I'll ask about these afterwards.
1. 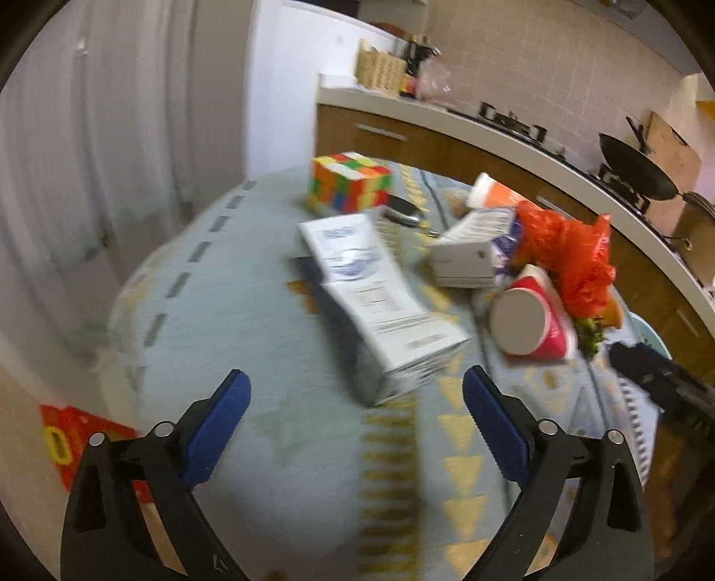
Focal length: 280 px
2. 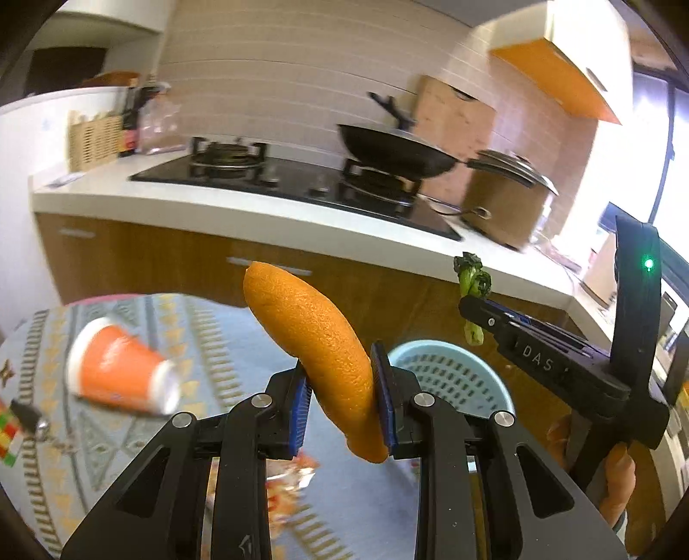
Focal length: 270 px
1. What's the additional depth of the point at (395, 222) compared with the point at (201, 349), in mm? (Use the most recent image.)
about 212mm
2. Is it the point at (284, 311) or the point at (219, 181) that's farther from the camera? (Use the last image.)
the point at (219, 181)
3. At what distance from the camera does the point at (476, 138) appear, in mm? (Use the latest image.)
about 783mm
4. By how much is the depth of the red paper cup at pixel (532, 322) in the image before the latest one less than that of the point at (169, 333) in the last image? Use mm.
106mm
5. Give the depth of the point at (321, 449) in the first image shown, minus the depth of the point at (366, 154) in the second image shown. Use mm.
-422mm
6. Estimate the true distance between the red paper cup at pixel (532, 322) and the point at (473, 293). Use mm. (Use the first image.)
about 70mm
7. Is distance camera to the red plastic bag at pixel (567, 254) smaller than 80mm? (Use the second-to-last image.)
no
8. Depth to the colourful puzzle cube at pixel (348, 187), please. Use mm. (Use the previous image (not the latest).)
about 219mm
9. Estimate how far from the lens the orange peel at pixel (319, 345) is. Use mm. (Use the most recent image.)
about 94mm
